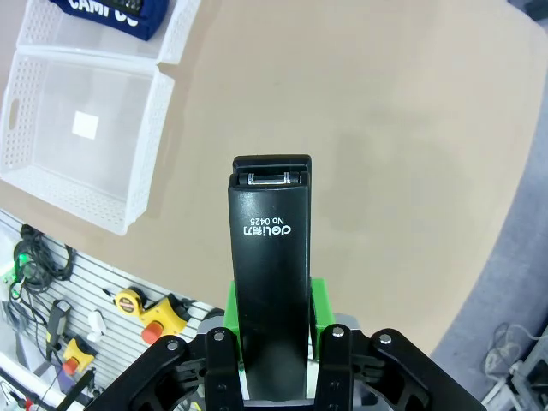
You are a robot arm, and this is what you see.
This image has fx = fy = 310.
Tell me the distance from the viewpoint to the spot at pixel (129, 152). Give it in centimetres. It's roughly 40.9 centimetres from the lens.
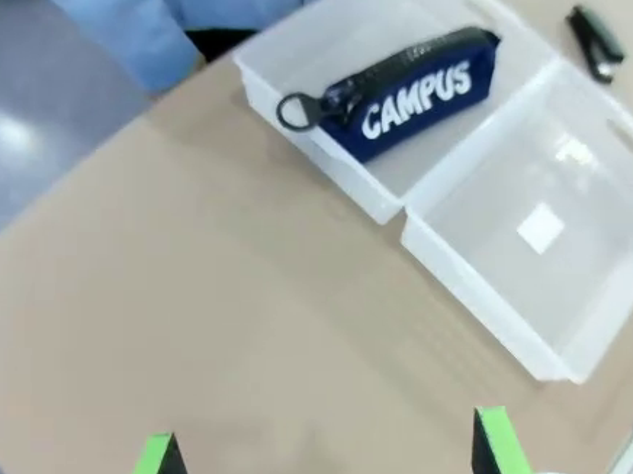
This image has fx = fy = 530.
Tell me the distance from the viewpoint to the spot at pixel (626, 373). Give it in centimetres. It's roughly 47.7 centimetres from the lens.
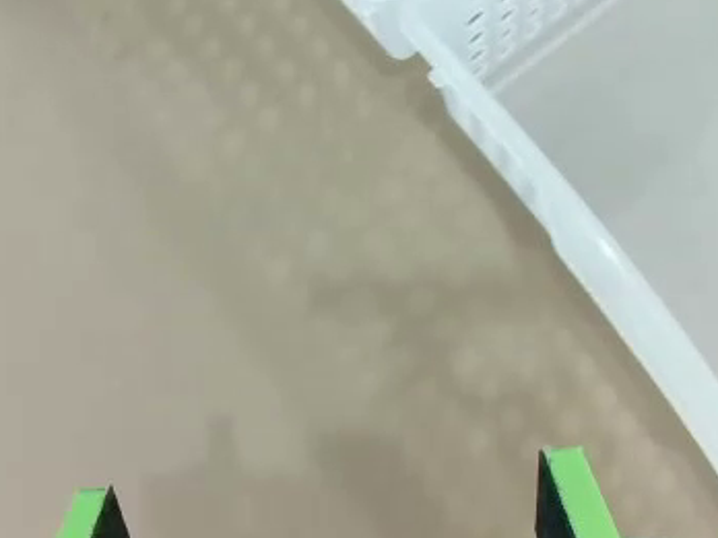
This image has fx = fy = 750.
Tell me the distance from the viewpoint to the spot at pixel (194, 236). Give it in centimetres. It's roughly 25.7 centimetres from the lens.
